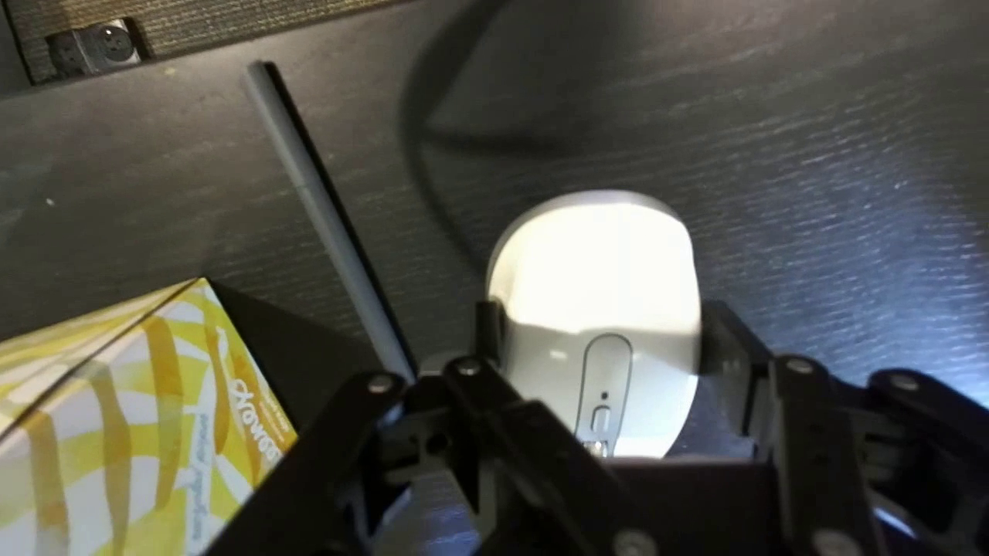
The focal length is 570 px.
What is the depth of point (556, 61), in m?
0.16
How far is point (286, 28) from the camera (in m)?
0.16
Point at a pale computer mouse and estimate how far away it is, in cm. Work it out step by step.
Location: (592, 275)
Edge pixels: (505, 323), (700, 323)
Size in the image = 700 - 505 = 195 px
Real size: about 5.2 cm
Depth = focal length * real size / size in the image = 570 * 5.2 / 195 = 15.2 cm
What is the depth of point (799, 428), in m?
0.10
